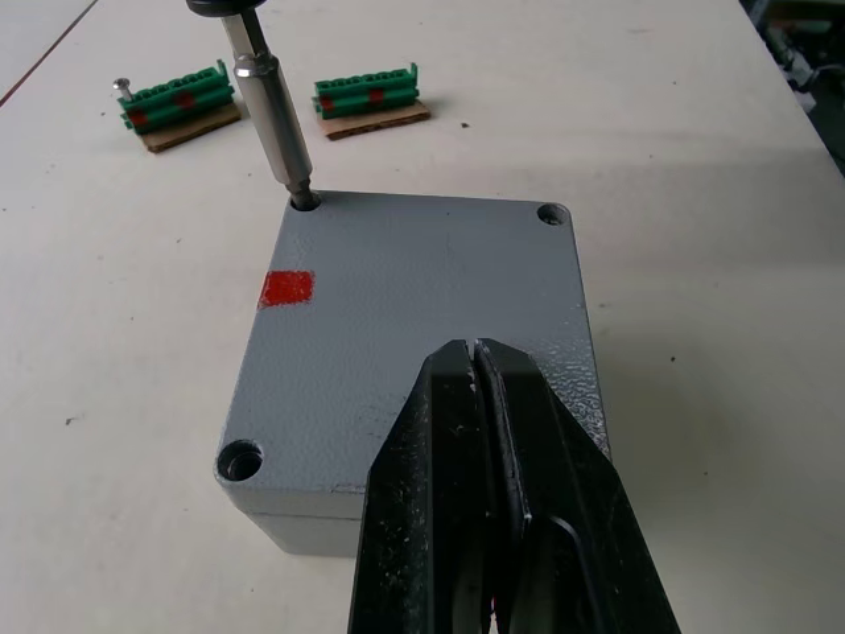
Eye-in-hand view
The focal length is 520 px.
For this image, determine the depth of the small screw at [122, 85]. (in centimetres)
Around 20.5 cm.
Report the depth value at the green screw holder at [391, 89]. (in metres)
It's 0.230 m away.
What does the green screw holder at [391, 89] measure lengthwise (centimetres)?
It's about 4.6 cm long.
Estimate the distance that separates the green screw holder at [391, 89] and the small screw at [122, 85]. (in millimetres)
Around 109 mm.
